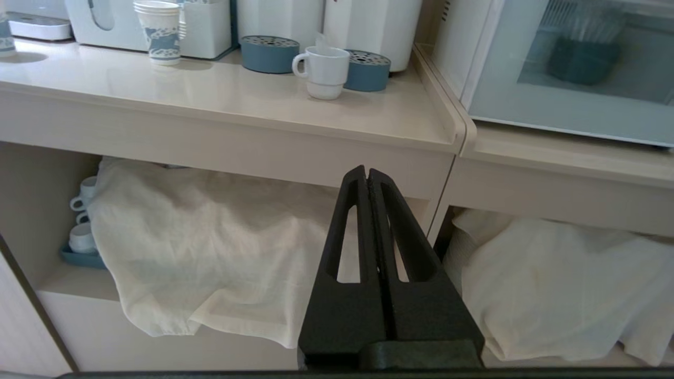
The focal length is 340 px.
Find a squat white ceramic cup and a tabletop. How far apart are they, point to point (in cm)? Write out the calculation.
Squat white ceramic cup: pixel (323, 71), depth ≈ 54.8 cm
Tabletop: pixel (221, 100), depth ≈ 52.9 cm
Offset in the image plane ≈ 16.6 cm
Depth offset = 54.8 − 52.9 = 1.9 cm
Distance = √(offset in the image plane² + depth offset²) = √(16.6² + 1.9²) = 16.7 cm
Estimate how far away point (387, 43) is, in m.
0.703
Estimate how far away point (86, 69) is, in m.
0.568
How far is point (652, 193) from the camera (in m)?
0.510
